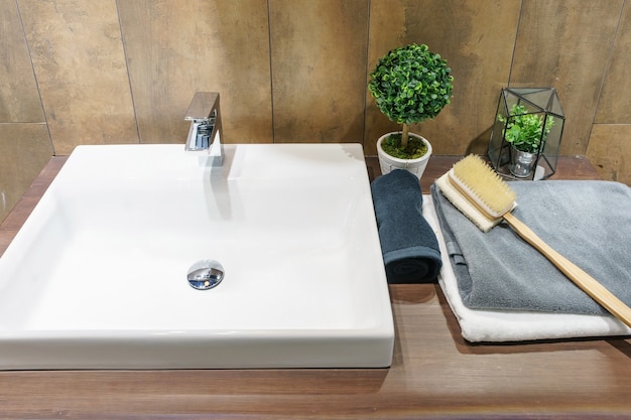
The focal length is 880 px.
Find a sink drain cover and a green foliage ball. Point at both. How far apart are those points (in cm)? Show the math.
Sink drain cover: pixel (205, 274), depth ≈ 169.1 cm
Green foliage ball: pixel (411, 84), depth ≈ 164.1 cm
Gap in the image plane ≈ 53.2 cm
Depth gap = 169.1 - 164.1 = 5.0 cm
Total distance = √(gap in the image plane² + depth gap²) = √(53.2² + 5.0²) = 53.4 cm
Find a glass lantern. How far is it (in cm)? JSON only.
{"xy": [526, 133], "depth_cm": 178.4}
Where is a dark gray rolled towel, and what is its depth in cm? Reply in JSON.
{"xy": [404, 230], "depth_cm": 159.9}
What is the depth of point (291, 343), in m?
1.42
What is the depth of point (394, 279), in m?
1.60
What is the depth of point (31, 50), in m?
1.79
